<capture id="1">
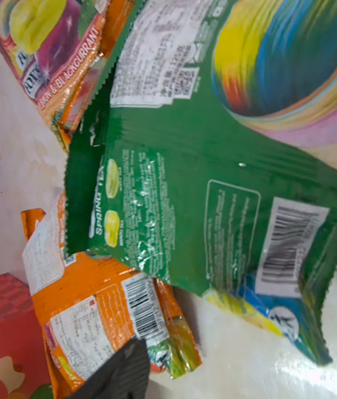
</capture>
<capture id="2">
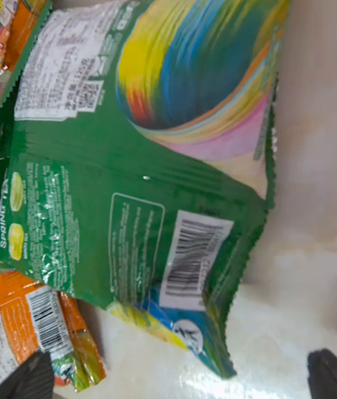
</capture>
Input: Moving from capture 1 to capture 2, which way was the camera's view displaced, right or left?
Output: right
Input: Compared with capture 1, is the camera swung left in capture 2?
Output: no
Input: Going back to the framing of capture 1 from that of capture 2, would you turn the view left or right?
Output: left
